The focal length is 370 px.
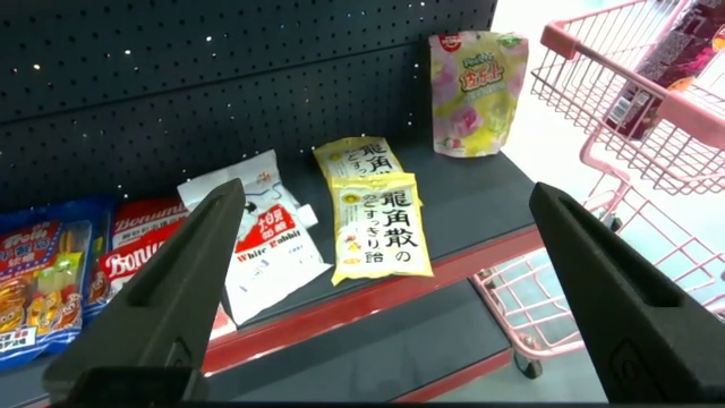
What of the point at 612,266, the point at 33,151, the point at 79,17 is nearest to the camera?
the point at 612,266

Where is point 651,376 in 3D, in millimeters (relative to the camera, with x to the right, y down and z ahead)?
(58, 33, 75)

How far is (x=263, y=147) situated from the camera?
0.622 meters

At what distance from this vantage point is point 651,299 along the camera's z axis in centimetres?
8.5

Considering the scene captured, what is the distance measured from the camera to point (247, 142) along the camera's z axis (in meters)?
0.604

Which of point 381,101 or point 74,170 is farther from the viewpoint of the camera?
point 381,101

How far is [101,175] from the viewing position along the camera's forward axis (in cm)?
54.5

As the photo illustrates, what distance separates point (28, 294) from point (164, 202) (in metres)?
0.198

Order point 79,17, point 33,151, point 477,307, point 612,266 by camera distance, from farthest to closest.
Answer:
point 477,307
point 33,151
point 79,17
point 612,266

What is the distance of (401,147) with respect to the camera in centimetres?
67.7

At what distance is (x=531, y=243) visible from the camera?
22.59 inches

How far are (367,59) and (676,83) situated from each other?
1.395ft

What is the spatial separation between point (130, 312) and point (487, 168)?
25.08 inches

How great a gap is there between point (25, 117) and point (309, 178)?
375 mm

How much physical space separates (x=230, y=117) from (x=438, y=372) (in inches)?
25.79

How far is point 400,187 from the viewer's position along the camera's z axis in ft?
1.907

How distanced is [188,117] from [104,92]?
103mm

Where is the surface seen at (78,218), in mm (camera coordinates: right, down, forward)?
(-405, 8, 523)

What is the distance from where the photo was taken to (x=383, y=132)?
2.278 ft

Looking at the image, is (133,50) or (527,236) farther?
(527,236)

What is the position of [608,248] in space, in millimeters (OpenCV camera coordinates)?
(65, 10, 99)

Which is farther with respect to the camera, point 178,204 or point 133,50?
point 178,204

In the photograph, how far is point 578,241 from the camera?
101 mm
